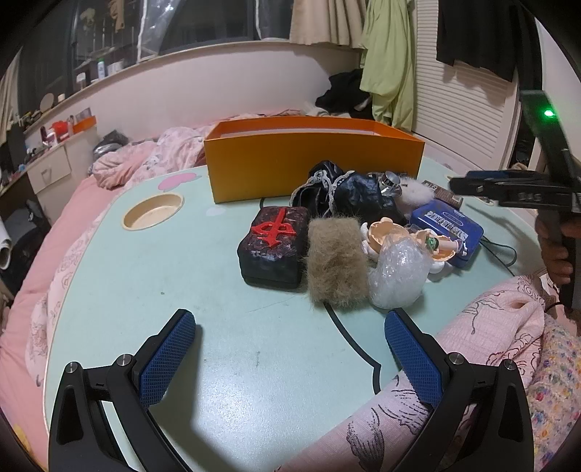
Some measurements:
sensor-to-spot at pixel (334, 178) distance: 0.171 meters
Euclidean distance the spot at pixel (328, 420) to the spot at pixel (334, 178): 0.163 meters
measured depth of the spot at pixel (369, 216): 0.153 meters
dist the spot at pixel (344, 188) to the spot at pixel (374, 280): 0.078 meters
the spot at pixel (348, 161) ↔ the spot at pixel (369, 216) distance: 0.084 meters
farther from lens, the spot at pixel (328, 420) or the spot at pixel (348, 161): The spot at pixel (348, 161)
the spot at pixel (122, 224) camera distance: 0.195 meters
